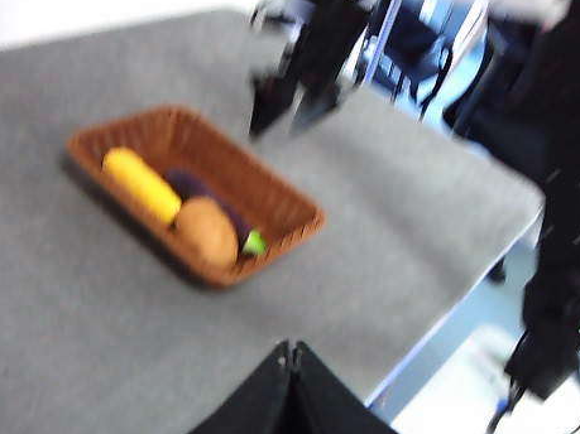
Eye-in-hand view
Tell me the distance from the viewpoint to the spot at pixel <239, 150>. Report lengths in metres. -> The photo places the spot at pixel <239, 150> at a depth of 0.749 m.
Quick sanity check: the grey table located at <5, 295> more than 0.75 m out from the camera? -> No
closer one? the spot at pixel <215, 212> / the spot at pixel <71, 356> -> When the spot at pixel <215, 212> and the spot at pixel <71, 356> are compared by distance to the camera, the closer is the spot at pixel <71, 356>.
